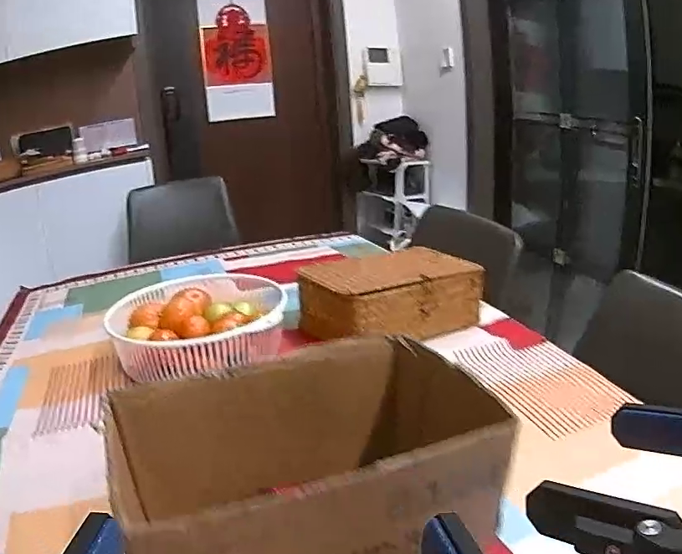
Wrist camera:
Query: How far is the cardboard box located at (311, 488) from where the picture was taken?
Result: around 0.7 ft
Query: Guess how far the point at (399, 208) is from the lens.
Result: around 7.6 ft
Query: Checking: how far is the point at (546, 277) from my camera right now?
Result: around 6.3 ft
